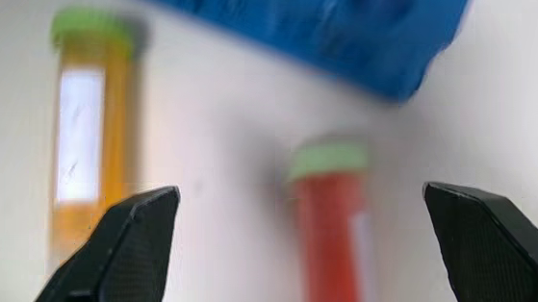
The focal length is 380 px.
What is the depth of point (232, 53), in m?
0.19
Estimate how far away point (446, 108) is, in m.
0.18
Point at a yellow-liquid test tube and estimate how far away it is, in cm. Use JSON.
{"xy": [94, 42], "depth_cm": 15.7}
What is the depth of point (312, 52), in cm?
18.1
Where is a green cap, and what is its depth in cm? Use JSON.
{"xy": [336, 156], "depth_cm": 15.9}
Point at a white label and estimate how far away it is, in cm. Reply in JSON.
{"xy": [81, 86], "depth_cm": 15.1}
